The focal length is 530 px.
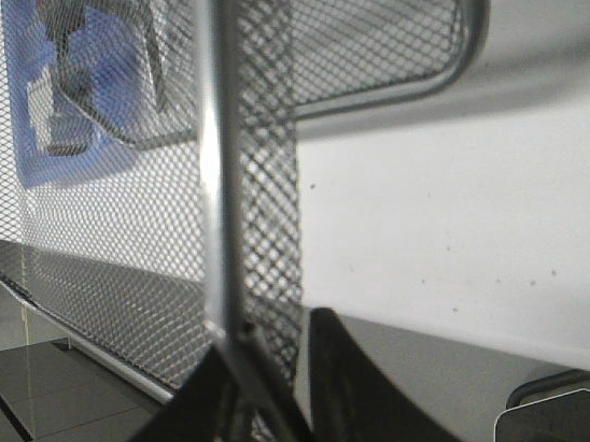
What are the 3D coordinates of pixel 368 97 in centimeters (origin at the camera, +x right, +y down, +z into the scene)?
(2.3, -3.8, 16.3)

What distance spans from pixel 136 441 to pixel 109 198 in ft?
0.587

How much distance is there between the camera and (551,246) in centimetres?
17.4

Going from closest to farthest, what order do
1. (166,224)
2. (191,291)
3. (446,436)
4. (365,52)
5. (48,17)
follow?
(446,436) → (191,291) → (166,224) → (365,52) → (48,17)

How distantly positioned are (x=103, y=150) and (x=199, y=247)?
95 millimetres

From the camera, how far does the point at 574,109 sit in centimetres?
16.6

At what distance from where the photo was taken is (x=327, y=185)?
0.247 meters

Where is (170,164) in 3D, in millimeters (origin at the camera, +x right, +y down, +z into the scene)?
(-48, -22, 203)

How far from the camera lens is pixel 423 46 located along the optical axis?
0.668 ft

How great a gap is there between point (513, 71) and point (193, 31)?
0.142m

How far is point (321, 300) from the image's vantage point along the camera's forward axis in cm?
25.7

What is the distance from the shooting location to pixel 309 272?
261mm

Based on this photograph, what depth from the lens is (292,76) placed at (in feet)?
0.317

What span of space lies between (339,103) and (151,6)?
9.8cm

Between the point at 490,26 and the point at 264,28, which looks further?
the point at 490,26

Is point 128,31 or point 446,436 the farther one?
point 128,31

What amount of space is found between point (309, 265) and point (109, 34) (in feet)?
0.465

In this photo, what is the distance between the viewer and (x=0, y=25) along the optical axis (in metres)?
0.284

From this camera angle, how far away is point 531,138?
0.176 m

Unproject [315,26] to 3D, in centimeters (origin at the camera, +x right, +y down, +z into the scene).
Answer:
(1.0, -8.9, 24.2)

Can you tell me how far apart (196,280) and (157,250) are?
0.030m

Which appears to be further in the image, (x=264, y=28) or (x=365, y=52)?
(x=365, y=52)

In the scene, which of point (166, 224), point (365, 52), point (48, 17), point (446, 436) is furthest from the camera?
point (48, 17)
